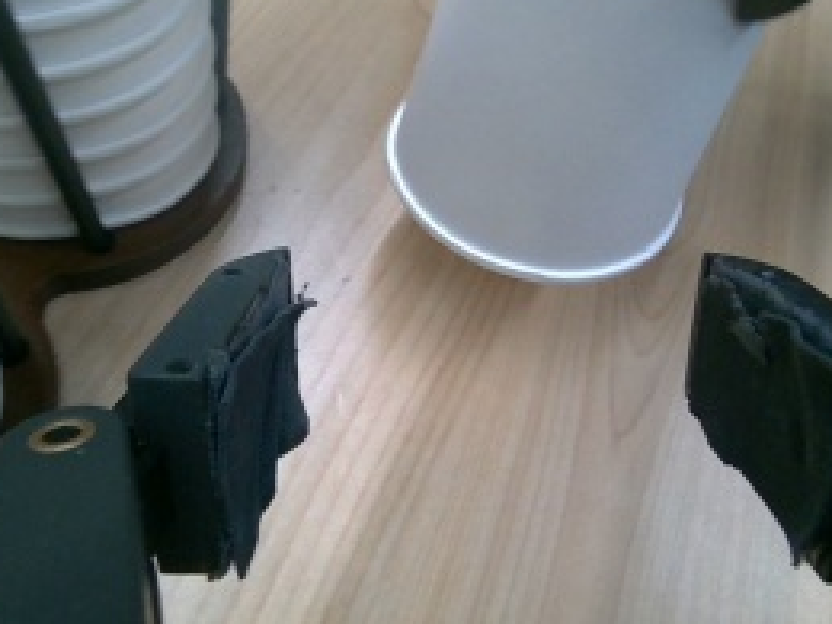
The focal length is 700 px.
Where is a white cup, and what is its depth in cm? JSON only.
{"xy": [587, 52], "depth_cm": 14.0}
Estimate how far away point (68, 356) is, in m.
0.186
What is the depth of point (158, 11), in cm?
15.5
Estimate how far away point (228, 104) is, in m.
0.228
